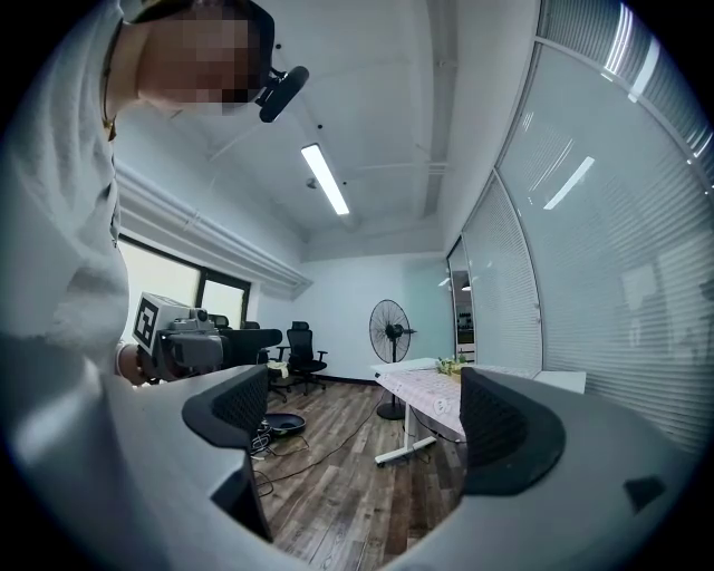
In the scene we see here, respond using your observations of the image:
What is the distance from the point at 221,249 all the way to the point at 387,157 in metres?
2.783

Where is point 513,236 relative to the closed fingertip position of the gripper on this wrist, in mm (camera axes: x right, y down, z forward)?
(1268, -437, 956)

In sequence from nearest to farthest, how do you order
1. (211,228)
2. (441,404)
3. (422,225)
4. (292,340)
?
(441,404), (211,228), (292,340), (422,225)

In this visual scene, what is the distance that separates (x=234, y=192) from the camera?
2043 mm

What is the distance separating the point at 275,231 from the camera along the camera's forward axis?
3004 millimetres

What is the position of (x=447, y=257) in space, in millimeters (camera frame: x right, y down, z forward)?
(1710, -519, 2999)

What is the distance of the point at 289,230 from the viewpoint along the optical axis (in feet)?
11.316

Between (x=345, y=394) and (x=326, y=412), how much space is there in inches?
25.67

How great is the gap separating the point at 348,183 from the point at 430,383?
10.016ft

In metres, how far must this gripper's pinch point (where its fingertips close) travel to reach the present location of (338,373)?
3.350

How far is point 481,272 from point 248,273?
11.092ft

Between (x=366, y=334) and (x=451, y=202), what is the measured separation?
2.708 m

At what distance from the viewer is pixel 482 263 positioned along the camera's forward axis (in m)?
1.668

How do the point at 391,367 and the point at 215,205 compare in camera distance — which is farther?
the point at 215,205

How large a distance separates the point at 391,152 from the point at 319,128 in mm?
1080

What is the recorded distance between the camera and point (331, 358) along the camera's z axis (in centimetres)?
309.2

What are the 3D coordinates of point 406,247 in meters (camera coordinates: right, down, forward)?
(0.978, -0.757, 3.330)

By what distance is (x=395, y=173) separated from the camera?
8.244ft

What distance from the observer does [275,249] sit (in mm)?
2992

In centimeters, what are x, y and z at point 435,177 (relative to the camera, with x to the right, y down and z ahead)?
(136.5, -188.7, 255.8)

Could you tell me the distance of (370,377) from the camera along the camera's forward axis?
2.848m

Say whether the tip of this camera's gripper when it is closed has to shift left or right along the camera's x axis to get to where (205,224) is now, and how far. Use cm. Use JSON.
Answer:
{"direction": "left", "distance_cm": 171.2}

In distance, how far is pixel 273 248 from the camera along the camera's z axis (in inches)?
116.62

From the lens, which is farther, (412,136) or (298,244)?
(298,244)

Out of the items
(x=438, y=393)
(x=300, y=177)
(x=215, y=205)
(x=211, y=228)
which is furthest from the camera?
(x=300, y=177)

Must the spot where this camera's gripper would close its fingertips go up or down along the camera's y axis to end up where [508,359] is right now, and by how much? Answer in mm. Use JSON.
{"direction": "down", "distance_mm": 614}

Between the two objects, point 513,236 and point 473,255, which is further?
point 473,255
